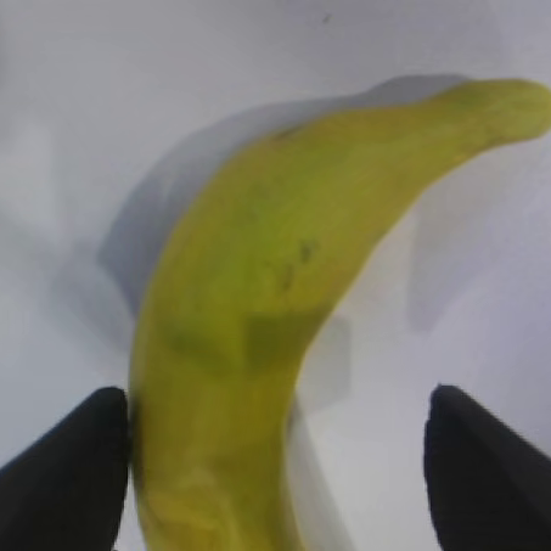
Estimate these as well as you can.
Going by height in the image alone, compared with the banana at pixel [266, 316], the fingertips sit lower.
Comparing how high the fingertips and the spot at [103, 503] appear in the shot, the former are higher.
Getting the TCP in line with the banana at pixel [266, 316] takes 0.002 metres to the left and 0.026 metres up.
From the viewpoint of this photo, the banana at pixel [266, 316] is 0.109 metres away.
